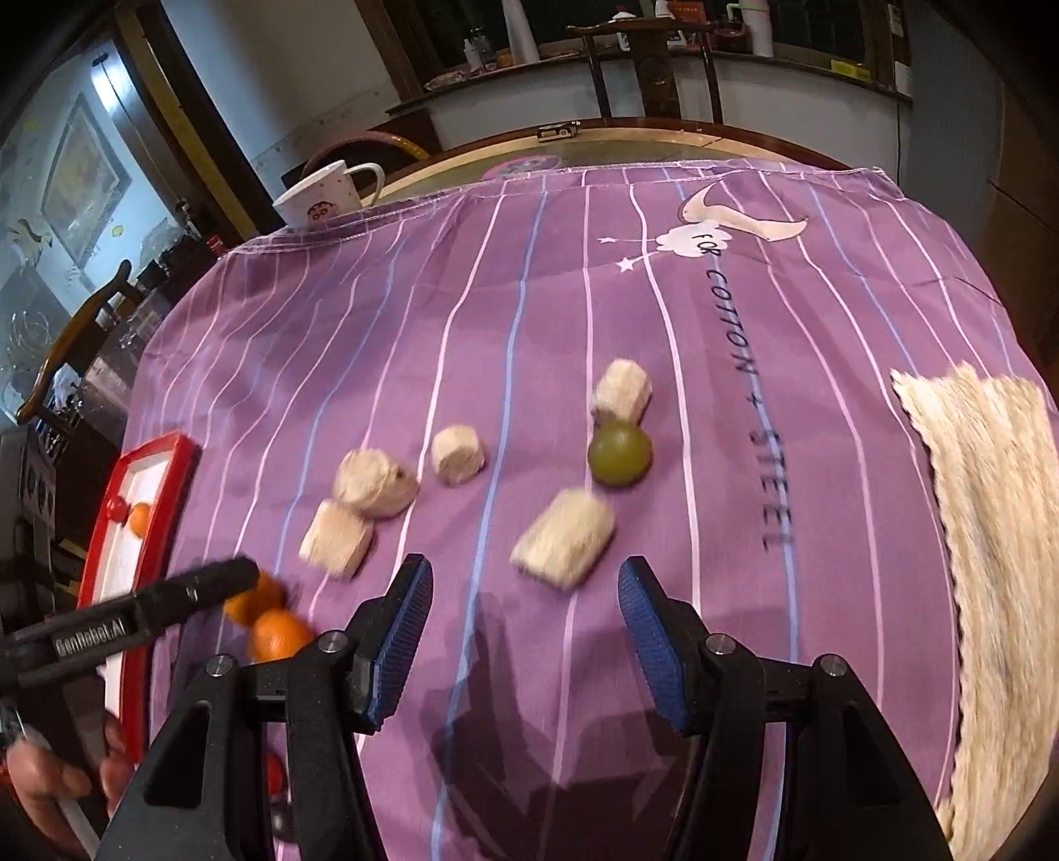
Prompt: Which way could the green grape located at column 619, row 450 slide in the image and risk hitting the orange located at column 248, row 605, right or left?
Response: left

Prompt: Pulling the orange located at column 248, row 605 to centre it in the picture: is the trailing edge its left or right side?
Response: left

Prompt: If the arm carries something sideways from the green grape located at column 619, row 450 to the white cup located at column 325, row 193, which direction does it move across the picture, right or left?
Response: left

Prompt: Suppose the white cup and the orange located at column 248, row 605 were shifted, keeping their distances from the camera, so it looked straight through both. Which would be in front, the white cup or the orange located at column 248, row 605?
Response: the orange

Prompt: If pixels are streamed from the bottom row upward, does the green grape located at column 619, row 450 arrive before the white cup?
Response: yes

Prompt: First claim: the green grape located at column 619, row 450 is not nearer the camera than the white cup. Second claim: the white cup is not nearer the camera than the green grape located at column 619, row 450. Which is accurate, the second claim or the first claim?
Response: the second claim

